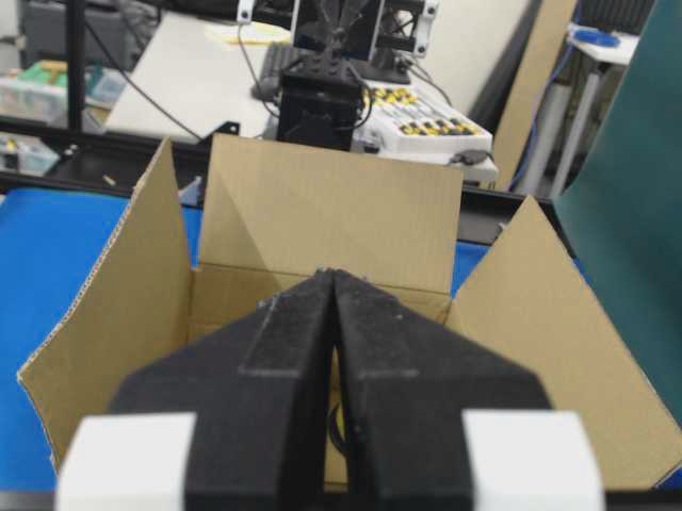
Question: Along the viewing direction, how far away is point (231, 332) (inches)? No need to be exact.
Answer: about 5 inches

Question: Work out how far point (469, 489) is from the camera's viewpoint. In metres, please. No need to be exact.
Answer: about 0.08 metres

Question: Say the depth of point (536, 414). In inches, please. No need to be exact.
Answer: about 3 inches

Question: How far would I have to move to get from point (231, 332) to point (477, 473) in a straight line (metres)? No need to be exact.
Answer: about 0.05 metres

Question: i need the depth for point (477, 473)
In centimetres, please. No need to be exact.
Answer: about 8 centimetres

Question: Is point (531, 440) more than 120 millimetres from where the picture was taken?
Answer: no

